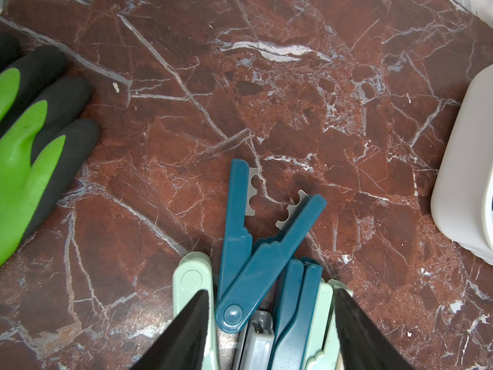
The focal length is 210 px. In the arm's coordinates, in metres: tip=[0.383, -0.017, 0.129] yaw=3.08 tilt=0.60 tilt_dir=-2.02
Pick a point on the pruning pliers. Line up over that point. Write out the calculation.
Pruning pliers: at (265, 265)
Where the gripper would land: (245, 253)
Offset right in the picture ≈ 0.017 m
Offset up in the picture ≈ -0.011 m
Picture right, in the arm's axes = (cos(yaw), sin(yaw)) = (cos(3.08), sin(3.08)) = (-0.998, 0.062)
Picture up, in the arm's axes = (-sin(yaw), cos(yaw)) = (-0.062, -0.998)
Move = offset right × picture right + offset up × picture up = 0.017 × (-0.998, 0.062) + (-0.011) × (-0.062, -0.998) = (-0.016, 0.012) m
Goal = tip + move = (0.383, -0.017) + (-0.016, 0.012) = (0.367, -0.005) m
Distance to move = √((-0.016)² + 0.012²) = 0.02000 m
Lined up before the move (within 0.02 m)? 0.02000 ≥ 0.02, so no
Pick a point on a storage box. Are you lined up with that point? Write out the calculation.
Storage box: at (463, 166)
Where the gripper would land: (245, 253)
Offset right in the picture ≈ 0.232 m
Offset up in the picture ≈ 0.077 m
Picture right, in the arm's axes = (cos(yaw), sin(yaw)) = (cos(3.08), sin(3.08)) = (-0.998, 0.062)
Picture up, in the arm's axes = (-sin(yaw), cos(yaw)) = (-0.062, -0.998)
Move = offset right × picture right + offset up × picture up = 0.232 × (-0.998, 0.062) + 0.077 × (-0.062, -0.998) = (-0.236, -0.062) m
Goal = tip + move = (0.383, -0.017) + (-0.236, -0.062) = (0.147, -0.079) m
Distance to move = √((-0.236)² + (-0.062)²) = 0.244 m
Lined up (within 0.02 m)? 0.244 ≥ 0.02, so no
